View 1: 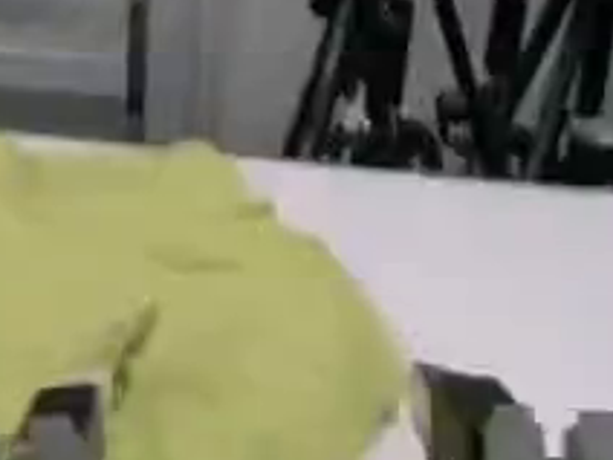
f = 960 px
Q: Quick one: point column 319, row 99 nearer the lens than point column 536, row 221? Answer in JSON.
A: {"value": false}
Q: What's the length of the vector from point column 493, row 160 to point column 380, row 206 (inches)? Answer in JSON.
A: {"value_in": 26.5}
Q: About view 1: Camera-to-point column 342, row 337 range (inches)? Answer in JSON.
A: {"value_in": 13.1}
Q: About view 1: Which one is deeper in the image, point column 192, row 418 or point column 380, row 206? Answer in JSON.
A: {"value": "point column 380, row 206"}
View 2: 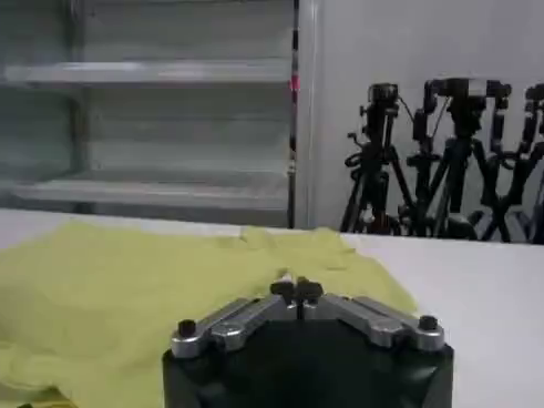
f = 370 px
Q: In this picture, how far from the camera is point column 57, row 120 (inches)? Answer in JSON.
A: {"value_in": 55.9}
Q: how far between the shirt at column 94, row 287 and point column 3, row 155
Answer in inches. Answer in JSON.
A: {"value_in": 42.2}
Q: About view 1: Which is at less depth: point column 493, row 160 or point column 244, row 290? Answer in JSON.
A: {"value": "point column 244, row 290"}
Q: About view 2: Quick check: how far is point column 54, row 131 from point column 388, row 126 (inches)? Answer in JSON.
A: {"value_in": 47.6}
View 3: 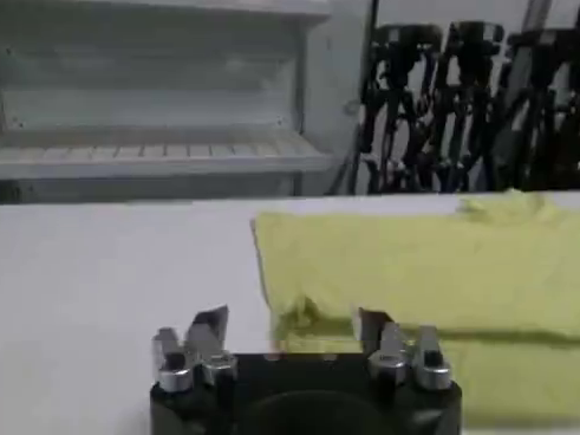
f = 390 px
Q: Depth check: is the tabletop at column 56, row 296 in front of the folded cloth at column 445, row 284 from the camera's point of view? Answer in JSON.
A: {"value": true}
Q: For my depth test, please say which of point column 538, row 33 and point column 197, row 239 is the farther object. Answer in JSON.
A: {"value": "point column 538, row 33"}
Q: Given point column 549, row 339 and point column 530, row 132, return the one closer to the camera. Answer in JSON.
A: {"value": "point column 549, row 339"}
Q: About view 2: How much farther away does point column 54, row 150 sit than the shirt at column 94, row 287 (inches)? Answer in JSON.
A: {"value_in": 40.3}
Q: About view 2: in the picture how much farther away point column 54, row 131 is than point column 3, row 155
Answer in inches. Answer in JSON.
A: {"value_in": 8.5}
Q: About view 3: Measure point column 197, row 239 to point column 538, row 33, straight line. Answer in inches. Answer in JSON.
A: {"value_in": 54.2}
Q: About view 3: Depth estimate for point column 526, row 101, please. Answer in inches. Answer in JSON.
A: {"value_in": 53.2}
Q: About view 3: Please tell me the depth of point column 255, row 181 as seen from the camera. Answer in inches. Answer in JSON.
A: {"value_in": 52.5}
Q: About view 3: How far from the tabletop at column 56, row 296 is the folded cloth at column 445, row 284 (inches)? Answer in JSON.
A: {"value_in": 12.8}
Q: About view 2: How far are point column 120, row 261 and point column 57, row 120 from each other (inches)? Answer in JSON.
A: {"value_in": 47.8}
